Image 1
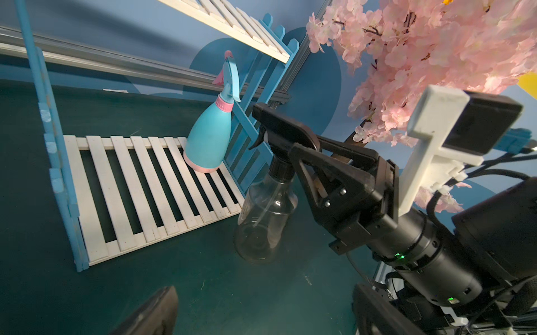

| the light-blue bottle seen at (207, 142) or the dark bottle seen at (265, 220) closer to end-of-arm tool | the dark bottle |
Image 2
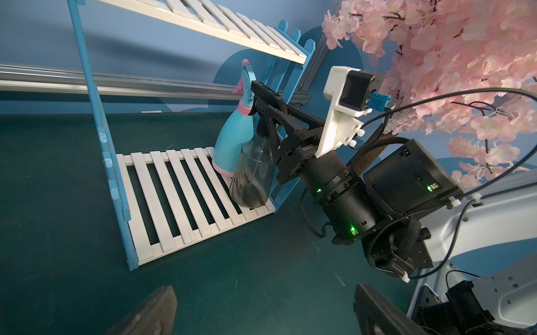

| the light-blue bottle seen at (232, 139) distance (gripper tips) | 12 inches |
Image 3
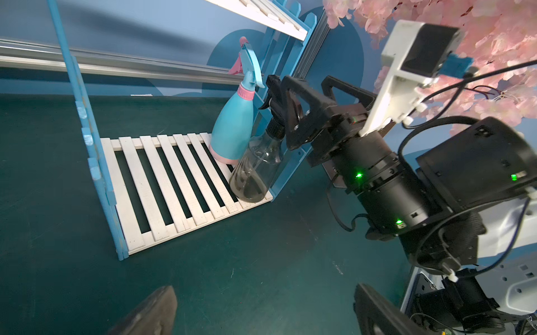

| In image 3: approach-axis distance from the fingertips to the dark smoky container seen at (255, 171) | 9 inches |
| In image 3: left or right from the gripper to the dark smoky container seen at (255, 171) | left |
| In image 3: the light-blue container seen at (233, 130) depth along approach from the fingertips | 12 inches |
